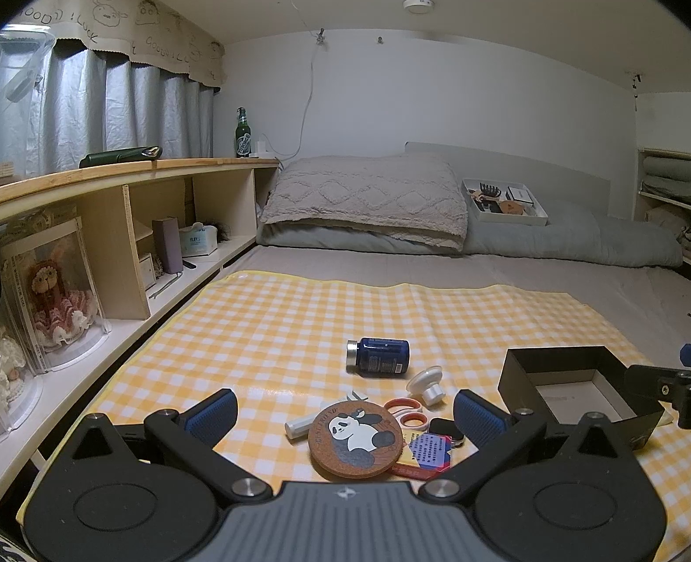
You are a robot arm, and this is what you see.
Q1. Checking: how far is pixel (x=581, y=182) from the blue bottle near (x=378, y=356)? In m, please.
A1. About 1.603 m, straight-line.

Q2. what is distance of pixel (x=481, y=534) to the camera
In m, please.
A2. Estimated at 0.041 m.

Q3. Can you tell how far the blue bottle near (x=378, y=356) is from the camera? In m, please.
A3. Around 0.463 m.

Q4. how far apart the small colourful box near (x=427, y=452) and the yellow checked mat near (x=302, y=320)
In m, please.
A4. It comes to 0.374 m.

Q5. What depth does the camera see the white knob near (x=427, y=386) at? In m, please.
A5. Roughly 0.403 m from the viewpoint.

Q6. Give me the range from the camera to the white tube near (x=302, y=424). In m, please.
A6. I'd estimate 0.326 m.

Q7. What distance separates the white tube near (x=302, y=424) from the wooden shelf near (x=127, y=241)? In m, please.
A7. It's about 0.420 m.

Q8. I'd like the distance from the camera to pixel (x=185, y=172). In m, please.
A8. Somewhere near 0.637 m.

